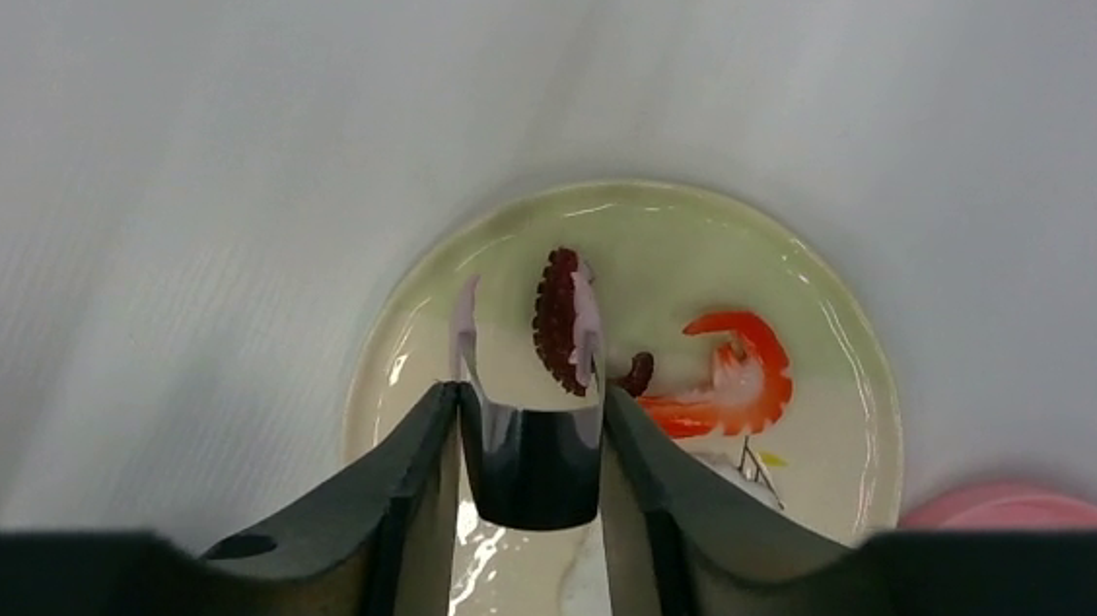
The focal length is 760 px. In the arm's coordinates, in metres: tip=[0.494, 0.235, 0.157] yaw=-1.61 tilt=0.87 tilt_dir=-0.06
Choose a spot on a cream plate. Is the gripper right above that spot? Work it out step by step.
Cream plate: at (673, 251)
Spot straight below the gripper: (527, 402)
Error right in the image: about 0.055 m
Error up in the image: about 0.037 m
Image right, in the arm's axes = (cos(yaw), sin(yaw)) = (cos(-1.61), sin(-1.61)) = (-0.039, -0.999)
Image up, in the arm's axes = (-sin(yaw), cos(yaw)) = (0.999, -0.039)
Move = error right * image right + error up * image up = 0.055 * (-0.039, -0.999) + 0.037 * (0.999, -0.039) = (0.035, -0.056) m
New position = tip + move = (0.494, 0.235) + (0.035, -0.056) = (0.529, 0.179) m
Length of the move = sqrt(0.035^2 + (-0.056)^2) = 0.066 m
Lined up (within 0.02 m)? 0.066 >= 0.02, so no
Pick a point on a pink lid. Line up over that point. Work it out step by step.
Pink lid: at (985, 504)
Spot straight below the gripper: (527, 402)
Error right in the image: about 0.176 m
Error up in the image: about -0.061 m
Image right, in the arm's axes = (cos(yaw), sin(yaw)) = (cos(-1.61), sin(-1.61)) = (-0.039, -0.999)
Image up, in the arm's axes = (-sin(yaw), cos(yaw)) = (0.999, -0.039)
Move = error right * image right + error up * image up = 0.176 * (-0.039, -0.999) + (-0.061) * (0.999, -0.039) = (-0.068, -0.173) m
New position = tip + move = (0.494, 0.235) + (-0.068, -0.173) = (0.426, 0.062) m
Length of the move = sqrt((-0.068)^2 + (-0.173)^2) = 0.186 m
Lined up before the move (within 0.02 m)? 0.186 >= 0.02, so no
